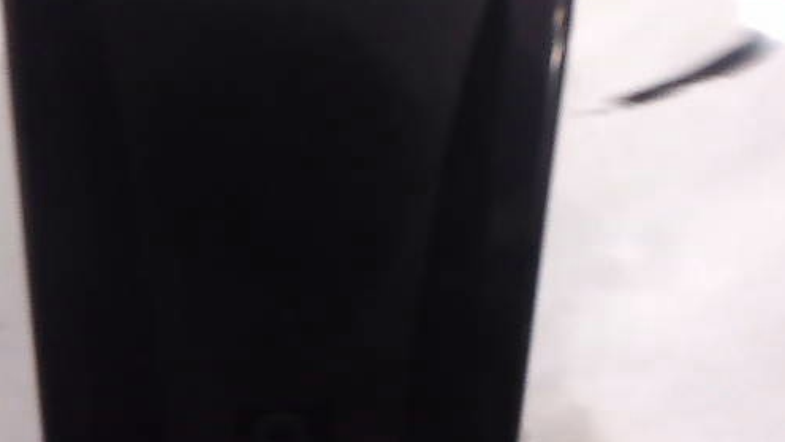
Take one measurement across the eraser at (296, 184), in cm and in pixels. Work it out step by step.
Actual span ≈ 4.8 cm
Edges: (21, 184), (548, 184)
Apparent span = 548 − 21 = 527 px
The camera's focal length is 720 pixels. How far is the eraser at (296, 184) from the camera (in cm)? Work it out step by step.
Distance from the camera = focal length × actual span ÷ apparent span = 720 × 4.8 ÷ 527 = 6.6 cm
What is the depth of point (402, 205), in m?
0.068
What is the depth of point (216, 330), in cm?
6.9
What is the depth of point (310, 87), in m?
0.065
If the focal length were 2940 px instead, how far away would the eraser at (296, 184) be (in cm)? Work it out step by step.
Distance from the camera = focal length × actual span ÷ apparent span = 2940 × 4.8 ÷ 527 = 26.8 cm
